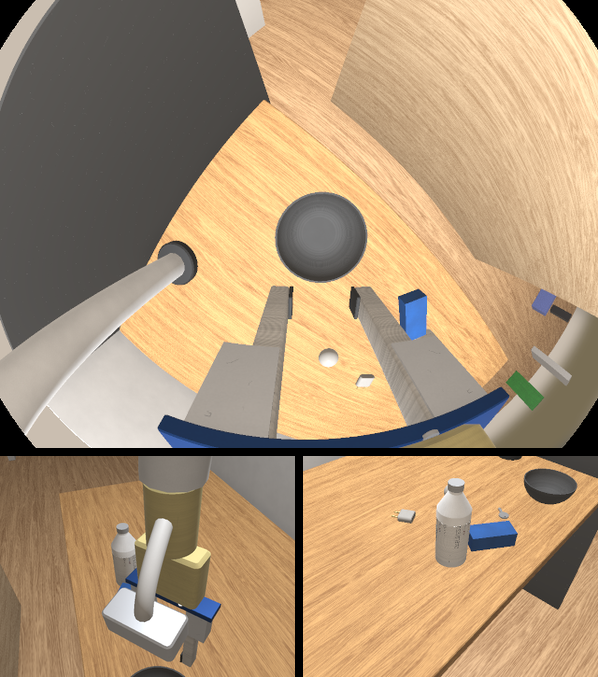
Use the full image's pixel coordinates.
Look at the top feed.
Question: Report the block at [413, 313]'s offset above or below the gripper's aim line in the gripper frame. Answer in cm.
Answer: down 15.7 cm

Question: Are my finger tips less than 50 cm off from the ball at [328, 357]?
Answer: yep

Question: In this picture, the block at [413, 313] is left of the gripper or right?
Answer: right

